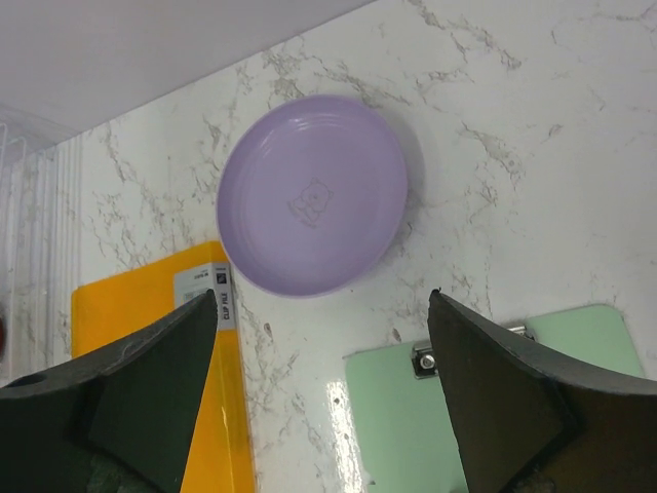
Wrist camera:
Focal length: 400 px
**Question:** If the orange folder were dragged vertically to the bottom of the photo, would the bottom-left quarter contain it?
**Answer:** Yes.

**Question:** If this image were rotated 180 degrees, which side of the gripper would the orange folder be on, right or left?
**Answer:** Right.

